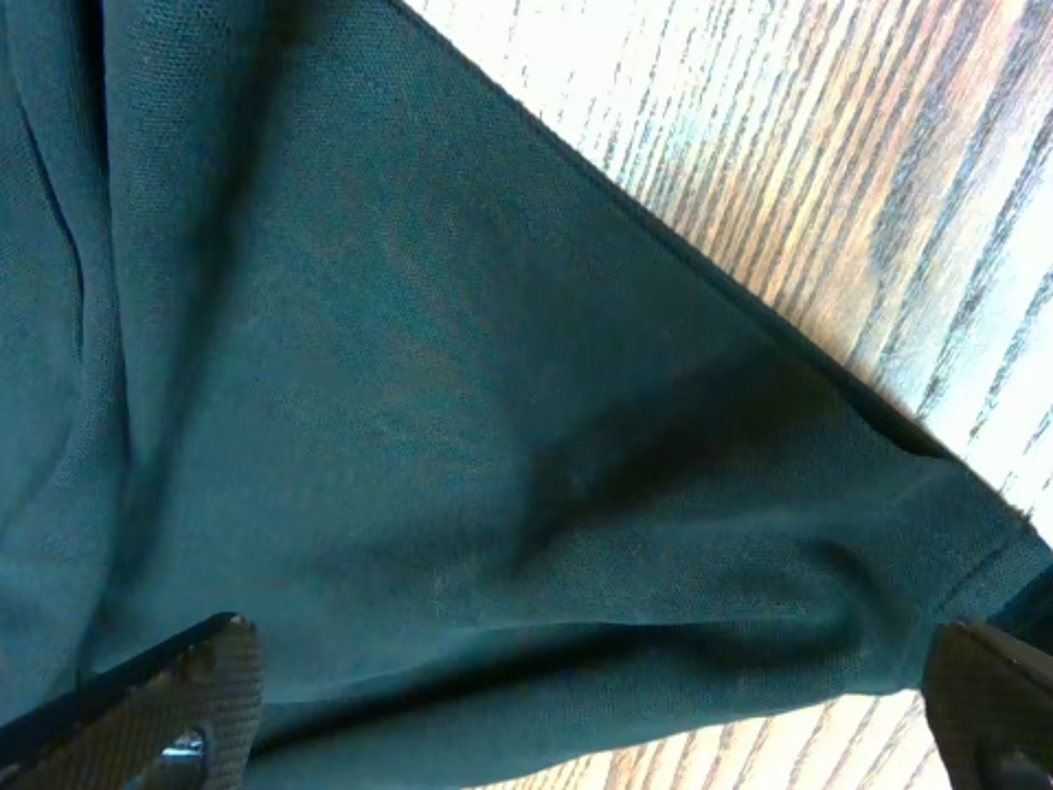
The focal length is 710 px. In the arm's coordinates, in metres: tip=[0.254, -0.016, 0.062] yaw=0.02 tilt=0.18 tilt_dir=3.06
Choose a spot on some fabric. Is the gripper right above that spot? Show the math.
Fabric: at (338, 385)
Spot straight below the gripper: (649, 424)
Error right in the image ≈ -0.076 m
Error up in the image ≈ 0.003 m
Image right, in the arm's axes = (cos(yaw), sin(yaw)) = (cos(0.02), sin(0.02)) = (1.000, 0.020)
Image up, in the arm's axes = (-sin(yaw), cos(yaw)) = (-0.020, 1.000)
Move = error right · image right + error up · image up = -0.076 · (1.000, 0.020) + 0.003 · (-0.020, 1.000) = (-0.076, 0.001) m
Target = tip + move = (0.254, -0.016) + (-0.076, 0.001) = (0.178, -0.015) m
Length of the move = √((-0.076)² + 0.001²) = 0.076 m
Lined up (within 0.02 m)? 0.076 ≥ 0.02, so no
